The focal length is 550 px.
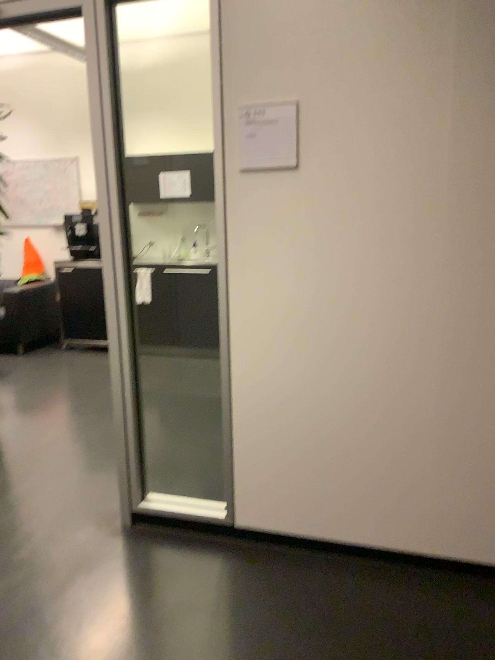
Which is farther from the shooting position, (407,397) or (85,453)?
(85,453)

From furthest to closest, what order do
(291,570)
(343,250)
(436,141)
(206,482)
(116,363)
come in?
(206,482), (116,363), (291,570), (343,250), (436,141)

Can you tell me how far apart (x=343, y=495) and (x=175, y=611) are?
0.73 meters

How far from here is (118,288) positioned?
7.11ft

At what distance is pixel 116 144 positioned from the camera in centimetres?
209

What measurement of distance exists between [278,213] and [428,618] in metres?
1.47

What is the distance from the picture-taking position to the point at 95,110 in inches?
81.6

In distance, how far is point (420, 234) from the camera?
1828mm

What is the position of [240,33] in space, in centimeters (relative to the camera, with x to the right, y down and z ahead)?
(-2, -98, 186)

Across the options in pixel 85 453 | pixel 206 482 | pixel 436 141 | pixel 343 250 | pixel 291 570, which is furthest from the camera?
pixel 85 453

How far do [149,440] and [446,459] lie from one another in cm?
185

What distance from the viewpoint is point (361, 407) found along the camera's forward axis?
6.59ft

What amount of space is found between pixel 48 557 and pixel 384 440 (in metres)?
1.41

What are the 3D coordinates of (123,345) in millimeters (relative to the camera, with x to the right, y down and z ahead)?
(-501, 93, 2246)

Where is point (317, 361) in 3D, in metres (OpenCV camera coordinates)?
(0.26, 0.14, 2.02)

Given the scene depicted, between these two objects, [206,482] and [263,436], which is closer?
[263,436]

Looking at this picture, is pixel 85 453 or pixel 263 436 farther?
pixel 85 453

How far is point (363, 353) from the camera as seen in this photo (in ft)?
6.45

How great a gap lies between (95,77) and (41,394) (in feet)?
8.94

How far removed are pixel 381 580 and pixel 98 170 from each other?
1.85 m

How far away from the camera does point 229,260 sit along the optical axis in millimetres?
2031

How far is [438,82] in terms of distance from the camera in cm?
172

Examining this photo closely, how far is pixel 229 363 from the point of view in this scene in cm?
212
